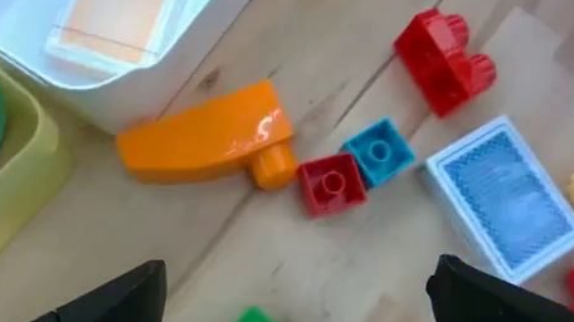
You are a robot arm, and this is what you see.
forward reach from the gripper tips to the small blue block at (379, 149): 149 millimeters
the blue card at (523, 225) separation from fingertips: 202 millimeters
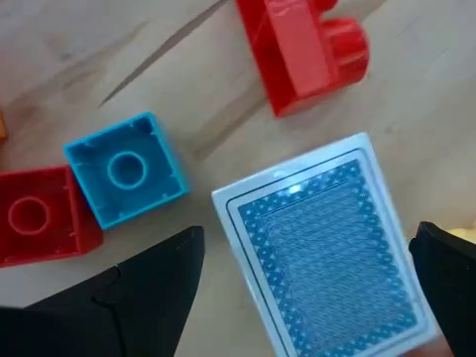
forward reach from the gripper tips to the small blue block at (125, 168): 13 millimeters
the red two-stud block at (33, 216) separation from fingertips: 97 millimeters
